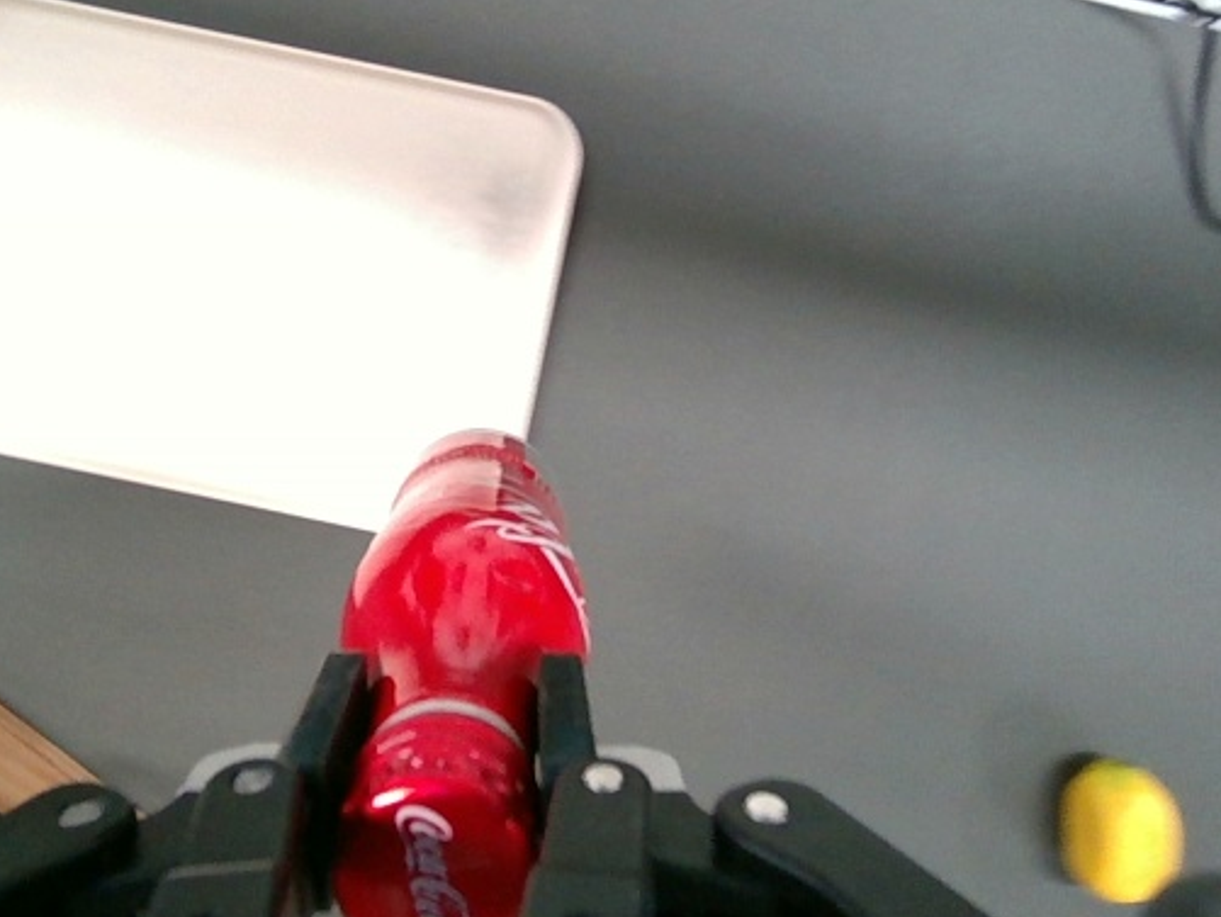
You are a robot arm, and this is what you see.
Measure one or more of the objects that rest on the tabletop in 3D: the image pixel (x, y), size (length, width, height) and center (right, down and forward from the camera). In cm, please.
1. yellow ball: [1120, 828]; [7.2, 5.1, 4.6]; [29.2, 21.2, 60.3] cm

